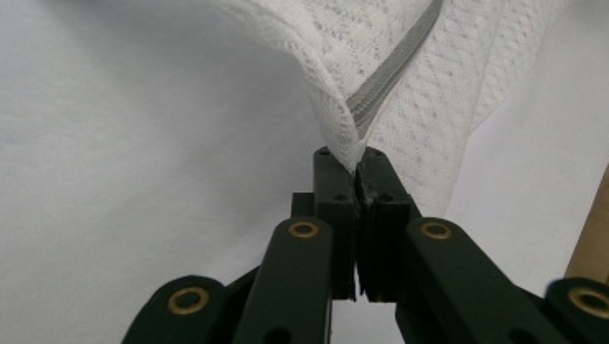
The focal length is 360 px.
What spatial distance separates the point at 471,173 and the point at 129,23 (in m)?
0.151

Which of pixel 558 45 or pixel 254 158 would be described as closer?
pixel 254 158

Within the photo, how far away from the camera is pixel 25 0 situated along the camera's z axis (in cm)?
10.9

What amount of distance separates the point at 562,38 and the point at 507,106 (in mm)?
79

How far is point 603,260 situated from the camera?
0.196 meters

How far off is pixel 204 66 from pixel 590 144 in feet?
0.709

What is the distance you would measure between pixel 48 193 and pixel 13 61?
4.1 centimetres

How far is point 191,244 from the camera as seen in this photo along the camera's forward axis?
4.32 inches

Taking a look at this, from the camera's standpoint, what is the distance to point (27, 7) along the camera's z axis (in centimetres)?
10.9

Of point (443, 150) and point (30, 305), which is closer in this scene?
point (30, 305)

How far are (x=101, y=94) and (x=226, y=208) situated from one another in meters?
0.052

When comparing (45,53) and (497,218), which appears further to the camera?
(497,218)

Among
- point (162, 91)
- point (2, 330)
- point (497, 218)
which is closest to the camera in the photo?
point (2, 330)

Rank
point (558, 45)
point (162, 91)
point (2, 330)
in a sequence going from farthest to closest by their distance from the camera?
point (558, 45)
point (162, 91)
point (2, 330)

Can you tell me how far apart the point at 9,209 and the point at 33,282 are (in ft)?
0.067

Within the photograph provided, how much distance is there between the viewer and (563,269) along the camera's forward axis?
0.566 ft

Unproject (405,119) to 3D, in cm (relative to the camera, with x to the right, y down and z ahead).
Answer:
(3.5, -1.8, 12.3)

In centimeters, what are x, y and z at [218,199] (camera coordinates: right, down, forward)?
(-2.8, 0.9, 11.6)

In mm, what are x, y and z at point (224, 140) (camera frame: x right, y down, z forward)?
(-27, -11, 121)

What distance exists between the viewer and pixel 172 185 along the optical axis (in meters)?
0.112

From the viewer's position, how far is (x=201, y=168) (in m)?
0.116

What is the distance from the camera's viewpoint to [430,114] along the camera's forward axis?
12.9 cm

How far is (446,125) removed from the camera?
13.3 centimetres
